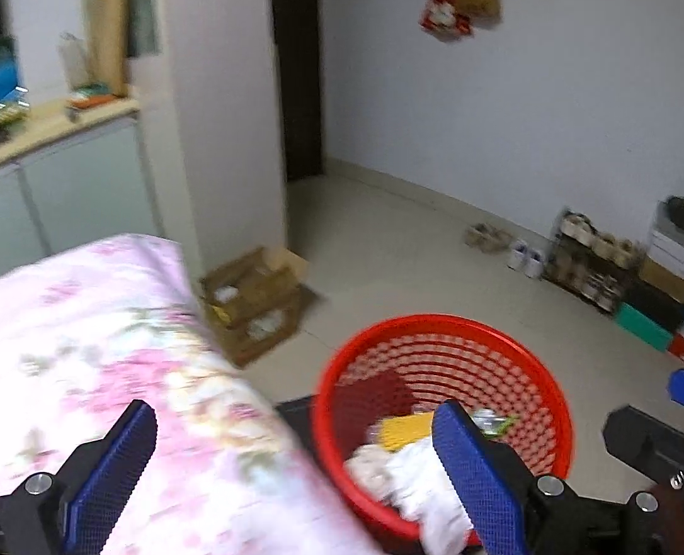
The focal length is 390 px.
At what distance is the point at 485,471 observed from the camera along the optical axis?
78mm

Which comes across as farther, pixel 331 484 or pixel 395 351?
pixel 395 351

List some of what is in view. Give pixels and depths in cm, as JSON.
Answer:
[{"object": "cardboard box", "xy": [255, 295], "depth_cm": 106.8}, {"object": "white pillar", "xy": [217, 75], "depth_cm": 84.1}, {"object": "shoe rack", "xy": [595, 263], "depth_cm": 138.9}]

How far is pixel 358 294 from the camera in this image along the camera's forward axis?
1445 millimetres

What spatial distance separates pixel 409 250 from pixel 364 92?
3.294ft

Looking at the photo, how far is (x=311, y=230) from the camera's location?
1830 millimetres

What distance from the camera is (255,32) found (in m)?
0.855

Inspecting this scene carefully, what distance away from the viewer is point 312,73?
209.1 cm

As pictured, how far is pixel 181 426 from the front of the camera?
8.63 inches

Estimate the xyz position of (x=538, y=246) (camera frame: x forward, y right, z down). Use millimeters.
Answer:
(1721, 963, -159)

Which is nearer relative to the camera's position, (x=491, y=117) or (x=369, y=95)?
(x=491, y=117)

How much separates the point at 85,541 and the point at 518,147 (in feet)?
6.368

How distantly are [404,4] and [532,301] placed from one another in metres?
1.538

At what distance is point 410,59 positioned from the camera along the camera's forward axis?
1.768 meters

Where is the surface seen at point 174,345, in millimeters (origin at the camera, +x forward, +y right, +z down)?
(280, -130, 52)

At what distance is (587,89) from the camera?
49.81 inches

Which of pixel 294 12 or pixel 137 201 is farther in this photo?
pixel 294 12

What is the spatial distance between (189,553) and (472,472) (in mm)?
161
